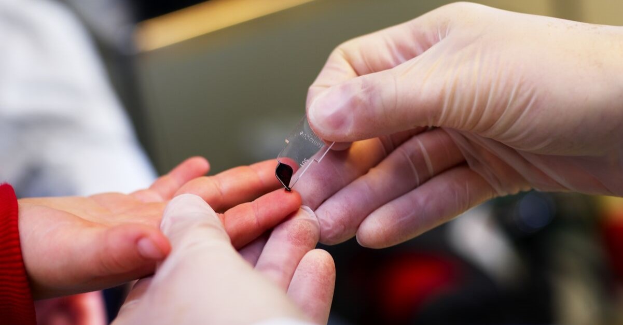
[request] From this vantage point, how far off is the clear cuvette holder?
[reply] roughly 0.208 meters
